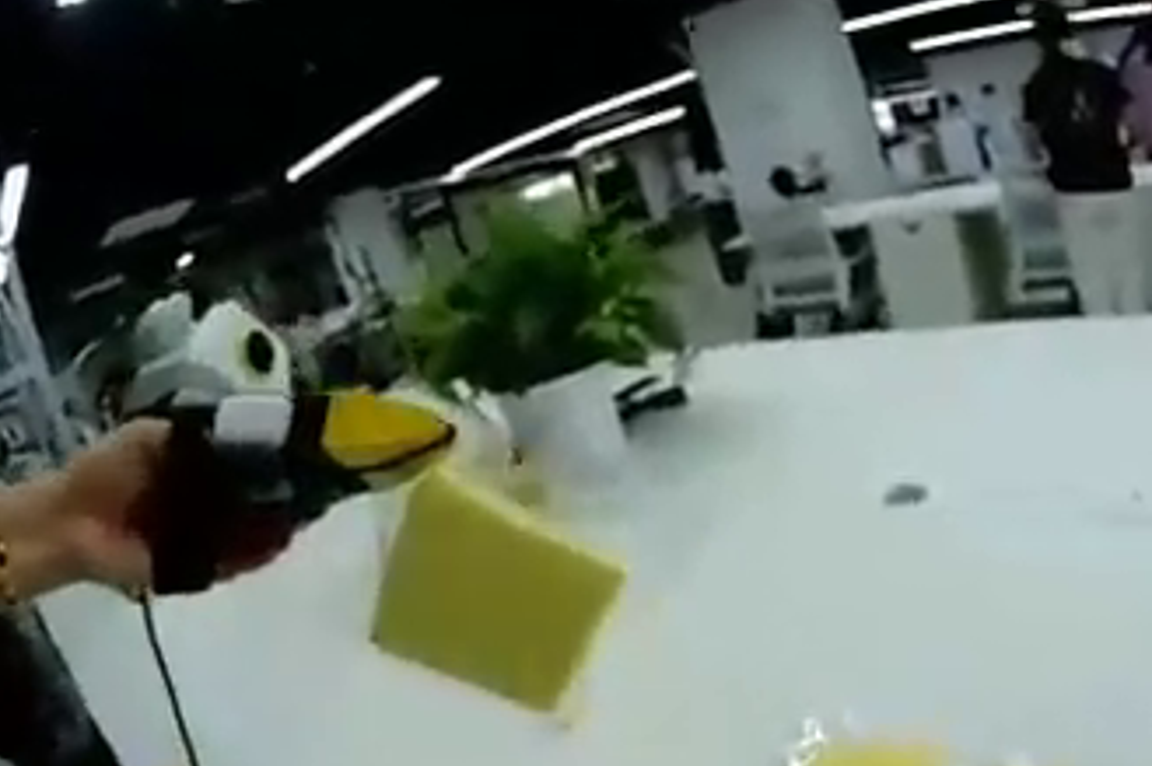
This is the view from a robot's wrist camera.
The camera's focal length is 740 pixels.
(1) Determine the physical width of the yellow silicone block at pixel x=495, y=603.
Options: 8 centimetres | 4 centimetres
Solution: 8 centimetres
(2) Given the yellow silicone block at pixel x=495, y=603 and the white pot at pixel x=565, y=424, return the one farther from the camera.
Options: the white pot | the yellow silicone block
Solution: the white pot
